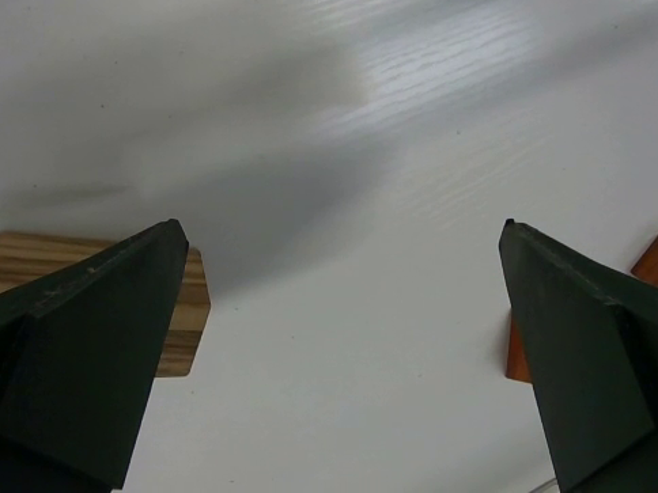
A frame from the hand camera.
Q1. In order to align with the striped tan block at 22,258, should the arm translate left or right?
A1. Left.

